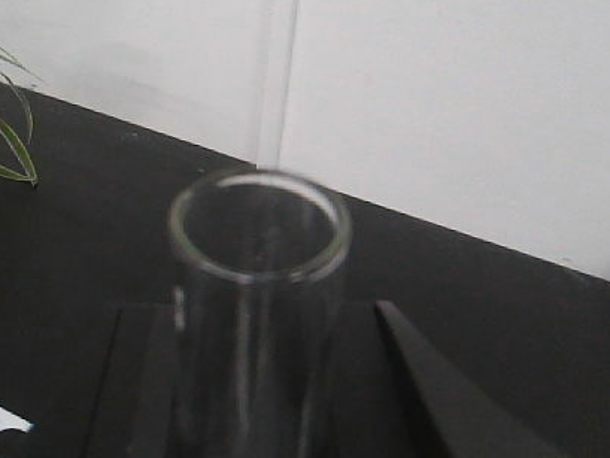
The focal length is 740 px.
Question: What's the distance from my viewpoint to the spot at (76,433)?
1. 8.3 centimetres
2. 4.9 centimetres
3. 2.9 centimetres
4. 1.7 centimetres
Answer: 1

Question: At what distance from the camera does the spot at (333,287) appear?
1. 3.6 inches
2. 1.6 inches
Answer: 1

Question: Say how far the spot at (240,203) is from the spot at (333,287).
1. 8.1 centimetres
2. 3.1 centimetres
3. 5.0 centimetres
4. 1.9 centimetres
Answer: 4

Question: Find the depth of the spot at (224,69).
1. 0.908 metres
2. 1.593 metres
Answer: 1

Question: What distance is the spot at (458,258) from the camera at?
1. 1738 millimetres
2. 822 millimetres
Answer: 2

